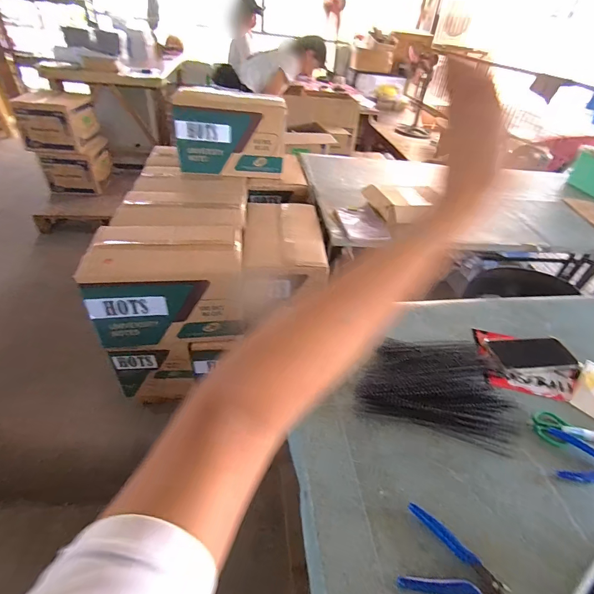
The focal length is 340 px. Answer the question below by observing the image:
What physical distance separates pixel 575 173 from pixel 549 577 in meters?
2.423

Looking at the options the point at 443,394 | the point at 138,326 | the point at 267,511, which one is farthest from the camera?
the point at 138,326

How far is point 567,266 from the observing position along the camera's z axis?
224.2 cm

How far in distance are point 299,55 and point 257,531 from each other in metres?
2.692

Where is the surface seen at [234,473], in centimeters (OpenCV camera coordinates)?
(-3.9, 10.9, 22.0)

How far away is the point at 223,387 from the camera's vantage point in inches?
9.19

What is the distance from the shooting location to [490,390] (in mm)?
581

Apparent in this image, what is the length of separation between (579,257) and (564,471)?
7.405 feet

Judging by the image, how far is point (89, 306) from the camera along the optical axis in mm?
1037

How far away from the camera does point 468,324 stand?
74.5 cm

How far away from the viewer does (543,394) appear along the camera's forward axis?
59.4cm

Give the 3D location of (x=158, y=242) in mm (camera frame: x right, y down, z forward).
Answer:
(-425, -171, 1067)

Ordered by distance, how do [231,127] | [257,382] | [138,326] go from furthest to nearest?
1. [231,127]
2. [138,326]
3. [257,382]

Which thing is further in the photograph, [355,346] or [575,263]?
[575,263]

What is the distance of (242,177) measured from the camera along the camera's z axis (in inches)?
61.23

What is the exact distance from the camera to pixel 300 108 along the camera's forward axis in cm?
247.3

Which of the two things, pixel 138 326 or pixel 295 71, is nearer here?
pixel 138 326

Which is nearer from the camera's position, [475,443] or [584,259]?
[475,443]

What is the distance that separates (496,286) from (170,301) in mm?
1003

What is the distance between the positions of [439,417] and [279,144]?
135.7 cm

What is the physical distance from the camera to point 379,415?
54.7 centimetres

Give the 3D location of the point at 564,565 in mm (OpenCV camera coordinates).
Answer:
(317, 318, 406)

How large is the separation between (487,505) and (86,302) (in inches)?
41.92
